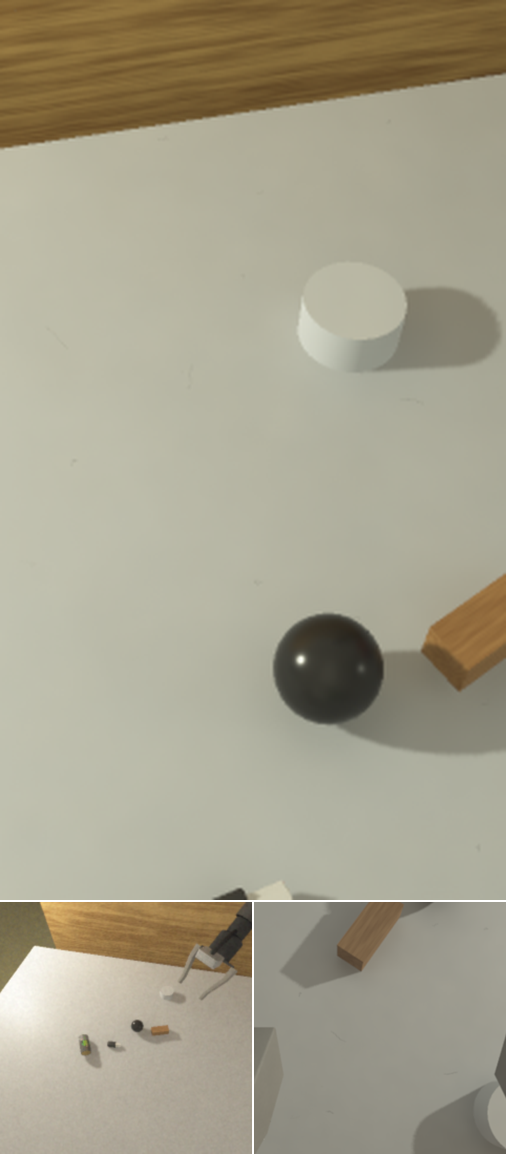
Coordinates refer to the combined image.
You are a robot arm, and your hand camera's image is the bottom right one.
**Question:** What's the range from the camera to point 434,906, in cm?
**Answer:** about 27cm

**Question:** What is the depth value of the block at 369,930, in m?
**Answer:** about 0.24m

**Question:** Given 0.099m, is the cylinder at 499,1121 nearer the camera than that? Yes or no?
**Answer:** no

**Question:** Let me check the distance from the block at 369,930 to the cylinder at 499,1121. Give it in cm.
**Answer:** about 16cm

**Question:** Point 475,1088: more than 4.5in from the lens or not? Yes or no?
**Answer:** yes

